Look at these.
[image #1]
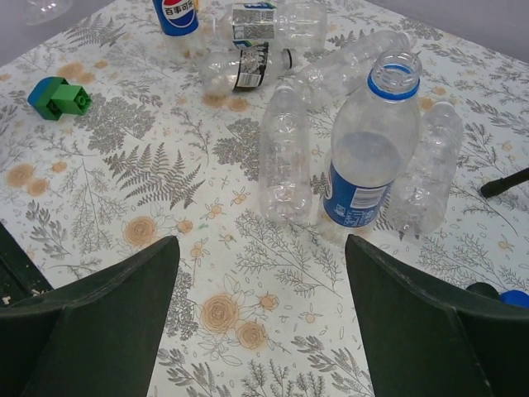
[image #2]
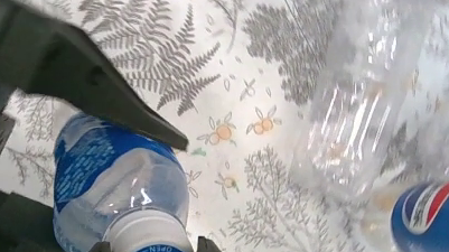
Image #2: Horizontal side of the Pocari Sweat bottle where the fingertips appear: right
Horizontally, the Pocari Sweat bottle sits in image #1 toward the right.
